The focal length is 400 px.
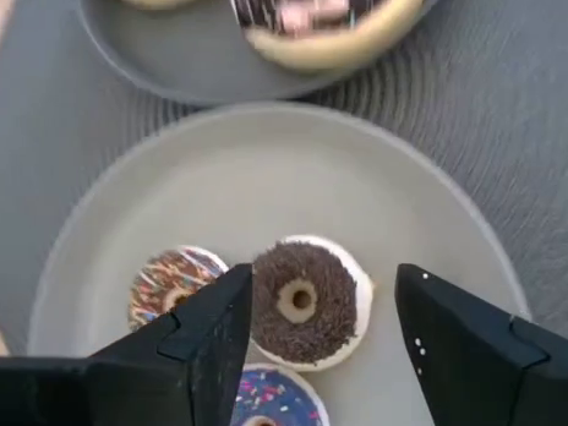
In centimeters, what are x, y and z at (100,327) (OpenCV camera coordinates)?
(-8.2, 5.1, 17.4)

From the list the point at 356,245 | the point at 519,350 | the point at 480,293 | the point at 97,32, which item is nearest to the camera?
the point at 519,350

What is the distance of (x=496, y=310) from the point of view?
0.08 metres

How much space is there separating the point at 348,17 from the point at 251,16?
0.04 m

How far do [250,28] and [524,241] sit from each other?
136 millimetres

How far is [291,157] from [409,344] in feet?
0.32

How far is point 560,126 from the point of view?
15.3cm

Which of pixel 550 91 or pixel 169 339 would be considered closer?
pixel 169 339

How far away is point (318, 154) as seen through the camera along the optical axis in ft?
0.54

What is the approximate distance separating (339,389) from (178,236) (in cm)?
9.2

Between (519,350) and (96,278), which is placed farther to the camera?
(96,278)

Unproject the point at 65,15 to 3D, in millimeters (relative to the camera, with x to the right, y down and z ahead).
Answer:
(-126, -114, 224)

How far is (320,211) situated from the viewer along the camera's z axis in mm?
165

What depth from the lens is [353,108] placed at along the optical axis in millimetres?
173

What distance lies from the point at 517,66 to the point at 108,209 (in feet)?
0.60

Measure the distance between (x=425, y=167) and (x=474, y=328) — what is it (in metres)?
0.08

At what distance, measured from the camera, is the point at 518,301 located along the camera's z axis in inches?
5.02

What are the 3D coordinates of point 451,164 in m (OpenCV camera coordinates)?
(0.067, -0.019, 0.159)

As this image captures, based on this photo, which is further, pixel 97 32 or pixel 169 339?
pixel 97 32

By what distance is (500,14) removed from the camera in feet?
0.55

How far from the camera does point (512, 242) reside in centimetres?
14.8

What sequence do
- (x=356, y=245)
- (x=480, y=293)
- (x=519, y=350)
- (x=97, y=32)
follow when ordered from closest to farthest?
(x=519, y=350) → (x=480, y=293) → (x=356, y=245) → (x=97, y=32)

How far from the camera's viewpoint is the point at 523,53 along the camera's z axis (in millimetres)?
162
